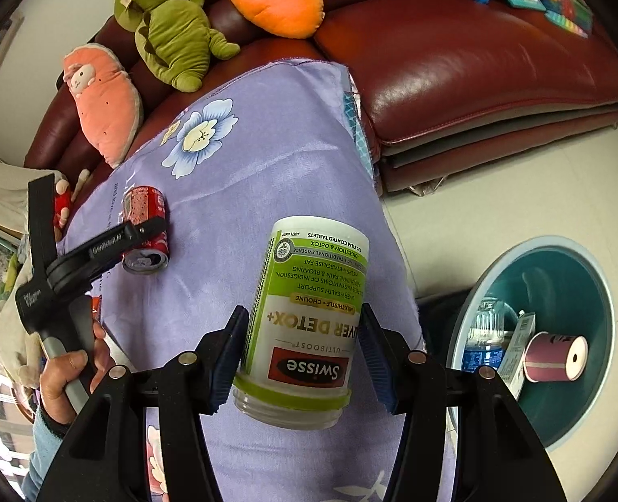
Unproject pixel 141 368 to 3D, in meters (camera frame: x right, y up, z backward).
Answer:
(-0.191, -0.135, -0.214)

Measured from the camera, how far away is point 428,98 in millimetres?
307

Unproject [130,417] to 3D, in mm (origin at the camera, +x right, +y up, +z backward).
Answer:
(-52, -49, -46)

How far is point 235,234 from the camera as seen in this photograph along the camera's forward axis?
211 millimetres

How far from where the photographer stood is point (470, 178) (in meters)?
0.613

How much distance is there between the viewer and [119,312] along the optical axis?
0.838 ft

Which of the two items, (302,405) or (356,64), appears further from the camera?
(356,64)

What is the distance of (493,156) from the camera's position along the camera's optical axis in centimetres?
45.8

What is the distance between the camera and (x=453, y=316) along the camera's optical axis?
36.9 centimetres

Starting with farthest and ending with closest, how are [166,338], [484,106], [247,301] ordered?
[484,106], [166,338], [247,301]

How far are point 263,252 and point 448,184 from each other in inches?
26.02

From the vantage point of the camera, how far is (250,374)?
0.088m

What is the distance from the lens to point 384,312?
0.504 ft

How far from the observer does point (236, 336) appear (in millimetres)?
93

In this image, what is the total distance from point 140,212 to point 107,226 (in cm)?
21.2

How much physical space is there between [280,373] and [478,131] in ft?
1.797

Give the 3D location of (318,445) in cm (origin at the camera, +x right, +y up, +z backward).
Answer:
(0.7, -13.5, -13.3)

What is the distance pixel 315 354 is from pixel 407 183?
0.538 m

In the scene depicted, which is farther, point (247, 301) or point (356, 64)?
point (356, 64)

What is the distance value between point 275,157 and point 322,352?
7.46 inches

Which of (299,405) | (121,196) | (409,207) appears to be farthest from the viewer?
(409,207)

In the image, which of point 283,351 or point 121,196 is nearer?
point 283,351

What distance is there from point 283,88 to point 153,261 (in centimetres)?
25.5
